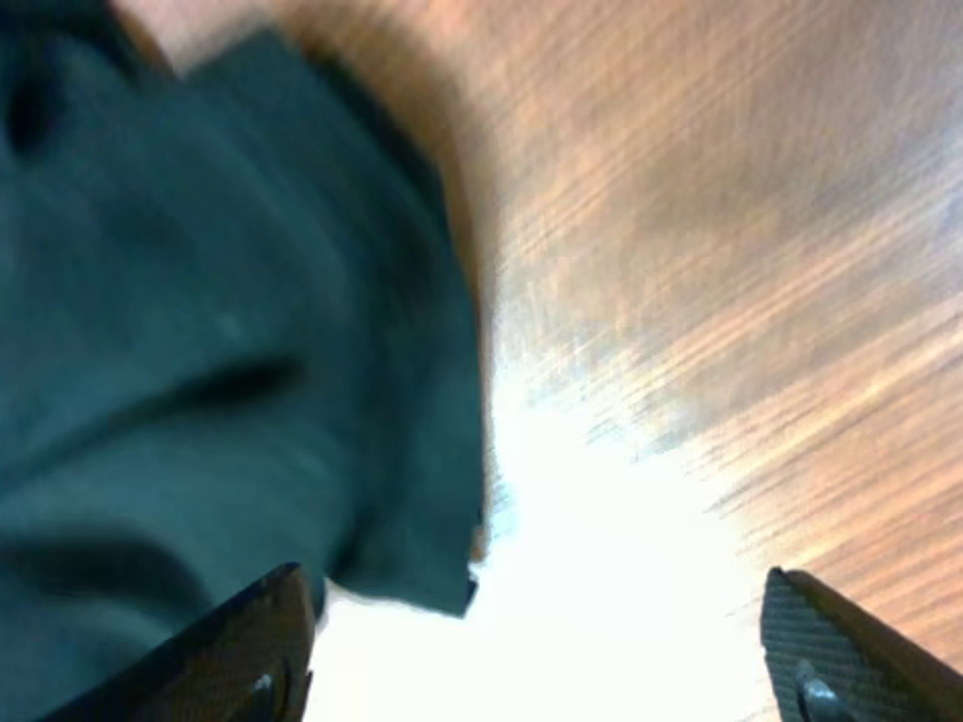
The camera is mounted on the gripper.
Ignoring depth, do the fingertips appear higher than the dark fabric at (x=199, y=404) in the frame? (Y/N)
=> N.
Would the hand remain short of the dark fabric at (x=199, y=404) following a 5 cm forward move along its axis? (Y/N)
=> Y
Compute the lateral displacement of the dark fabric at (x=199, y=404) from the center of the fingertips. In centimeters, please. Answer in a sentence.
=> I'd say 9.8 cm left.
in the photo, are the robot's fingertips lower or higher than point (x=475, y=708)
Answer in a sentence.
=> In the photo, the robot's fingertips appear higher than point (x=475, y=708).
